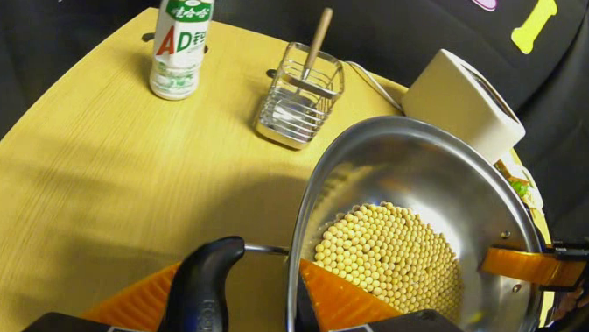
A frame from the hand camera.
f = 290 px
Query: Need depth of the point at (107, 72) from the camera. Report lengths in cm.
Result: ~29.8 cm
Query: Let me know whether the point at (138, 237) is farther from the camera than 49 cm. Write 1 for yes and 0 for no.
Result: 0
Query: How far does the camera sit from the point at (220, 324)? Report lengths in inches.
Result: ~3.3 in
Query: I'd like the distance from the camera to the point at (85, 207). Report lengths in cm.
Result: ~19.5 cm
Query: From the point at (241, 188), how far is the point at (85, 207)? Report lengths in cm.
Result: ~15.4 cm
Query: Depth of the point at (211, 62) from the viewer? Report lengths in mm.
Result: ~403 mm
